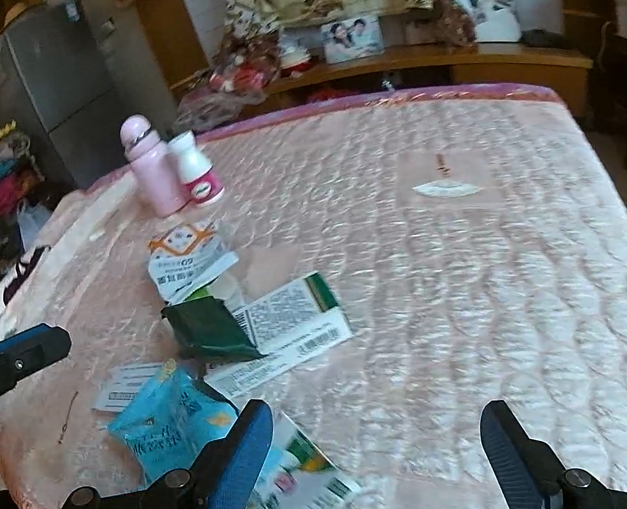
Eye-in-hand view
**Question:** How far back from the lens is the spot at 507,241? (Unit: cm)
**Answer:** 25.8 cm

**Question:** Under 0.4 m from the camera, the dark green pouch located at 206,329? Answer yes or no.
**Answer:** Yes

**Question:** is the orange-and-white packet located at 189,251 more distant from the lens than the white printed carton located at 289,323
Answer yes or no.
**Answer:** Yes

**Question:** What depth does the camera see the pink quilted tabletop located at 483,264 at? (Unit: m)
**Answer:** 0.250 m

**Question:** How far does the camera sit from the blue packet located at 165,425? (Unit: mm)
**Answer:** 183 mm

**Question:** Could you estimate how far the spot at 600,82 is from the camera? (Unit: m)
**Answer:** 1.032 m

